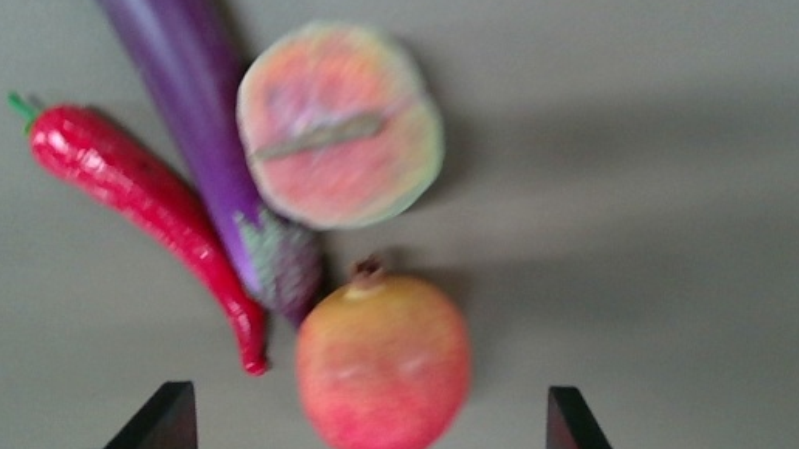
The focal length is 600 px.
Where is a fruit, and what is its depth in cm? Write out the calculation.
Pixel: (338, 116)
Edges: (292, 32), (381, 220)
Size in pixels = √((381 - 292)² + (220 - 32)²) = 208 px
Physical size ≈ 7.5 cm
Distance = focal length × physical size / size in pixels = 600 × 7.5 / 208 = 21.6 cm
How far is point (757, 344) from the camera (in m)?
0.285
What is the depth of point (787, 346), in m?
0.284
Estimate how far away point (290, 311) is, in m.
0.277
